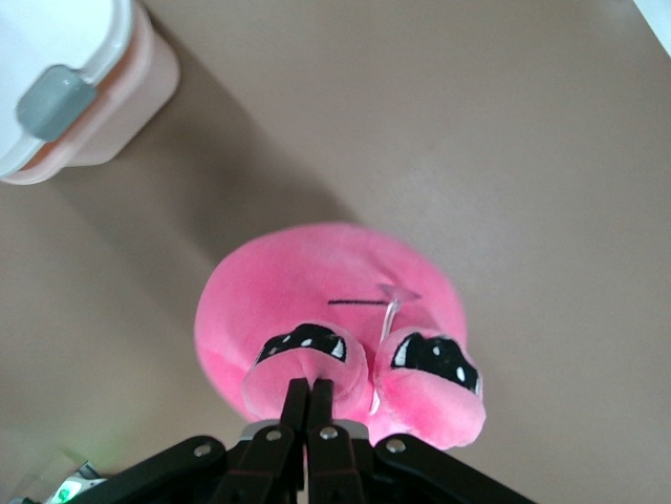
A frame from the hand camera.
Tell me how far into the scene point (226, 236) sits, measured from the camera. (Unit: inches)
21.8 inches
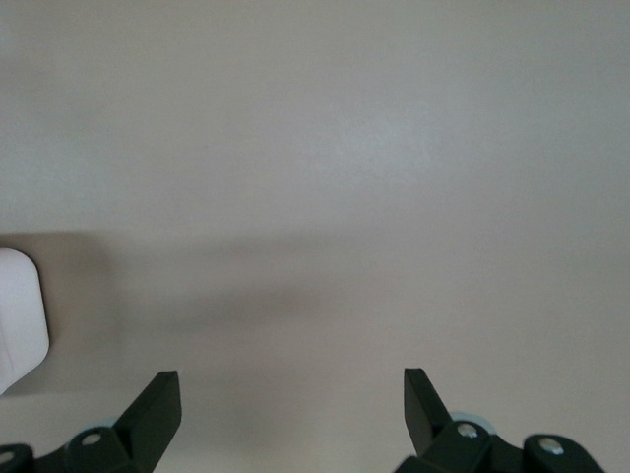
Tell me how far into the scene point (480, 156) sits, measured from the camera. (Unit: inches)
21.9 inches
